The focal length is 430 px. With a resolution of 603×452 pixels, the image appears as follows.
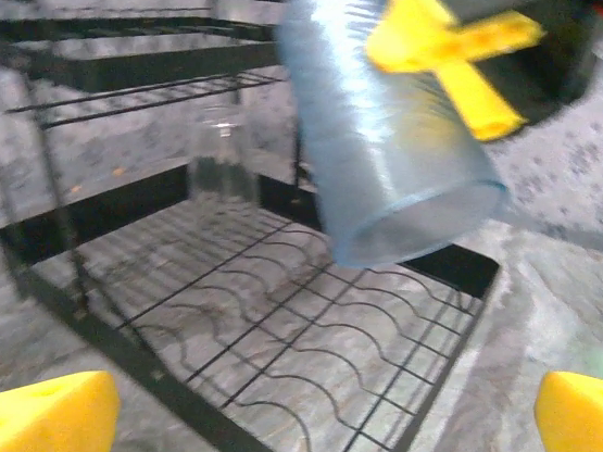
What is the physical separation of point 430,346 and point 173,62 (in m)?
0.323

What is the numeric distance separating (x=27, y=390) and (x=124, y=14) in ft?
2.373

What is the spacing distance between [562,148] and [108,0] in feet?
2.305

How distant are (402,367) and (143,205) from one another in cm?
36.6

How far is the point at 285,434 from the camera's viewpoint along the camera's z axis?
316 millimetres

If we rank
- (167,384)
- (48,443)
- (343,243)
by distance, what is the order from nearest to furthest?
1. (48,443)
2. (343,243)
3. (167,384)

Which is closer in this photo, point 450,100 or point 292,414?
point 450,100

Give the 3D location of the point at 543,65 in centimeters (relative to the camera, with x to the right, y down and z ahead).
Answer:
(12.5, -8.2, 21.4)

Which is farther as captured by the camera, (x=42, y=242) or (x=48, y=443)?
(x=42, y=242)

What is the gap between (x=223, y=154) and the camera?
18.10 inches

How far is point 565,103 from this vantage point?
0.732 feet

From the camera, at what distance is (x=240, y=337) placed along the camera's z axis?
39.8 centimetres

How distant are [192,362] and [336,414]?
13.2 centimetres

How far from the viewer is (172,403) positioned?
11.72 inches

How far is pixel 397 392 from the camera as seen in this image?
35.2 centimetres

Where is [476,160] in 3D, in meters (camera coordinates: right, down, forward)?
(0.070, -0.026, 0.168)

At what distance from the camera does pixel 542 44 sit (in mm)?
207

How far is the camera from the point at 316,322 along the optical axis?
0.422m

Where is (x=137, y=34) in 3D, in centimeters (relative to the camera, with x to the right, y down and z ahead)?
(-17.2, -20.1, 45.6)

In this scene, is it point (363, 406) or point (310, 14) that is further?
point (363, 406)

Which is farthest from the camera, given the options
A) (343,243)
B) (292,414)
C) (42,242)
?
(42,242)

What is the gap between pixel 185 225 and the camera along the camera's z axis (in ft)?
1.881
